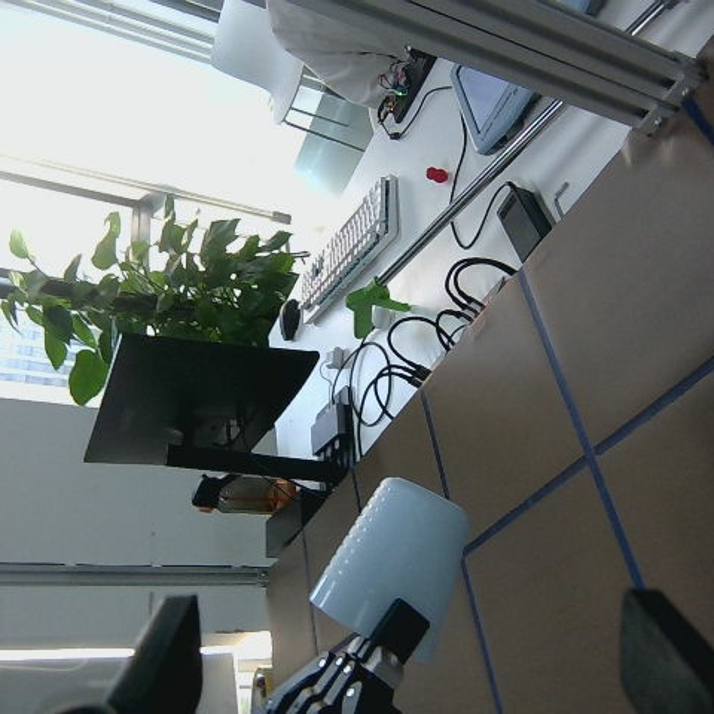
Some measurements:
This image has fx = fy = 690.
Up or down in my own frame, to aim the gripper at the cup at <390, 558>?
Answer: down
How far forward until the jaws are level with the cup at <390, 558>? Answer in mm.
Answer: 260 mm
